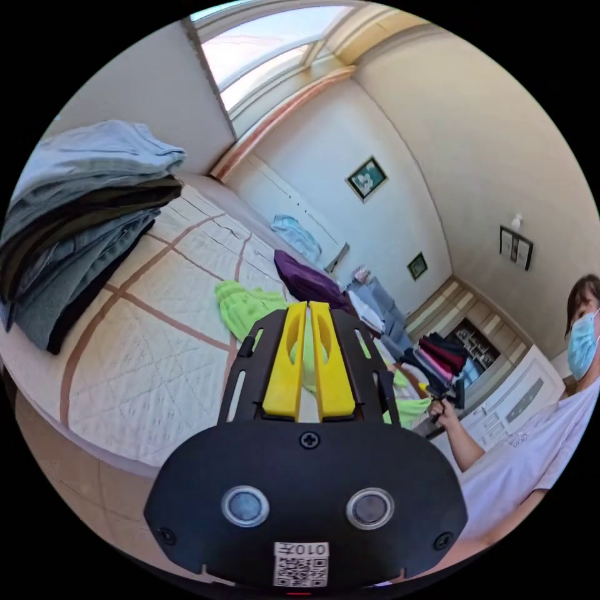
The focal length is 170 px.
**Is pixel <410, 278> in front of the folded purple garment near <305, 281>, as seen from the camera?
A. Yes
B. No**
B

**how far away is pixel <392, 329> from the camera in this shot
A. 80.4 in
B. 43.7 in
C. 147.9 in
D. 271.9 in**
C

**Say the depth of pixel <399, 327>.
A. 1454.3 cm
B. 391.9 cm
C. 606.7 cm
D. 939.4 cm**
B

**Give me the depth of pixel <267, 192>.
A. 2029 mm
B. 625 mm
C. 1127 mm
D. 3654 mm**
A

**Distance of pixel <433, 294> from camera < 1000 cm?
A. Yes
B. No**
A

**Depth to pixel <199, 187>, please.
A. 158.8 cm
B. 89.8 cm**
B

